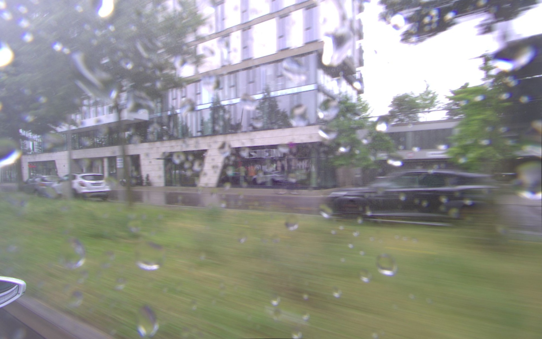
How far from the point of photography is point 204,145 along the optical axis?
2582cm

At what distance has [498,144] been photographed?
4281 mm

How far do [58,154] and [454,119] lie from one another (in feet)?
174

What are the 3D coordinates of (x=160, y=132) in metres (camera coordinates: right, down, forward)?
(-11.78, -4.33, 29.53)

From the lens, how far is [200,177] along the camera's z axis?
2601 cm

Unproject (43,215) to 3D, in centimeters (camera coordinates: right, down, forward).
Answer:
(-667, 114, 810)

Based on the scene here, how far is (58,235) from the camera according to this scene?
635 centimetres

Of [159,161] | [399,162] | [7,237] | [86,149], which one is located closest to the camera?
[7,237]

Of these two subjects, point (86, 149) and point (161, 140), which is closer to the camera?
point (161, 140)

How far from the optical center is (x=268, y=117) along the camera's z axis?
22.8 meters

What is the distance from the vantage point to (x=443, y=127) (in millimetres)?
24814

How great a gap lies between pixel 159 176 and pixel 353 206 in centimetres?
2580

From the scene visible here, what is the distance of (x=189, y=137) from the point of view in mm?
27102

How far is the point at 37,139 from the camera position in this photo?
1721 cm

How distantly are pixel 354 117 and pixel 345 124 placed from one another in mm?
1518

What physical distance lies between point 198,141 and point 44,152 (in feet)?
112

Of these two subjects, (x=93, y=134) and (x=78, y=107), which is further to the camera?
(x=93, y=134)

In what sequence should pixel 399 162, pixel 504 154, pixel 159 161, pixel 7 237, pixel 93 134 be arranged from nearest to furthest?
pixel 504 154 < pixel 7 237 < pixel 399 162 < pixel 159 161 < pixel 93 134

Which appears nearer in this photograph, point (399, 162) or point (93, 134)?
point (399, 162)

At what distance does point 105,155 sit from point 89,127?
367cm

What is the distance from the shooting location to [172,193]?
20248mm

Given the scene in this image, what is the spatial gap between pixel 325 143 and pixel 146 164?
20.2m

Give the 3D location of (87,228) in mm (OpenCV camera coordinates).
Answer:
(-4225, 1190, 6366)
